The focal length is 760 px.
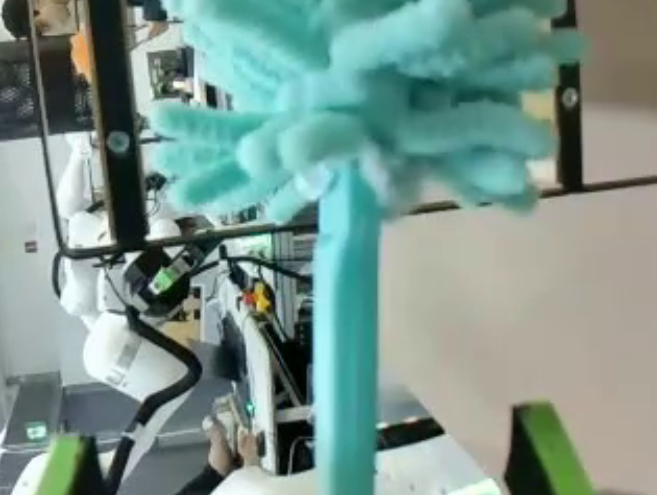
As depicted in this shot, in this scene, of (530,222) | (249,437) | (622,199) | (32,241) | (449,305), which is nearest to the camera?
(622,199)

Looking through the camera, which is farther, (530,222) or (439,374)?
(439,374)

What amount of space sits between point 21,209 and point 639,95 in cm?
591.2

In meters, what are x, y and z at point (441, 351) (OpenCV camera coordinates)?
(0.129, 0.117, 0.847)

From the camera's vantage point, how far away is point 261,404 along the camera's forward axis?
2.500 metres

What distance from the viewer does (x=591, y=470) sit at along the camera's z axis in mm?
567

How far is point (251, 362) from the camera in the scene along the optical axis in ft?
8.561

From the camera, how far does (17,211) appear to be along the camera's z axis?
5736 millimetres

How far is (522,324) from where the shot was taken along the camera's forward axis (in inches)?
26.19

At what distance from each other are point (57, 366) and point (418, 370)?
5.896 metres

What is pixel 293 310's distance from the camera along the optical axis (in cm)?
230.8

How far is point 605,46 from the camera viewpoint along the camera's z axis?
48.8cm

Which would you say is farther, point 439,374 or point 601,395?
point 439,374

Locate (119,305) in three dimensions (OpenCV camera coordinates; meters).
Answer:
(-0.296, 0.085, 1.052)

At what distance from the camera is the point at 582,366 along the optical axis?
1.875 ft

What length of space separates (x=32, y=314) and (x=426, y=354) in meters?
5.749

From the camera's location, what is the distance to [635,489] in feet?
1.670

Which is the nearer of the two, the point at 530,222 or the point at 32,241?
the point at 530,222

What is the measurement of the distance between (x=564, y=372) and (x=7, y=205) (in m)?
5.811

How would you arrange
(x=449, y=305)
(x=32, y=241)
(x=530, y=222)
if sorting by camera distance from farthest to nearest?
(x=32, y=241), (x=449, y=305), (x=530, y=222)

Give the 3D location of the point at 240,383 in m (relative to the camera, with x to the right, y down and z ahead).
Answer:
(-0.323, 0.514, 2.830)

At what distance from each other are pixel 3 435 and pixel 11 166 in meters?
2.147

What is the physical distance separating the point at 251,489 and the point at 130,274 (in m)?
0.333
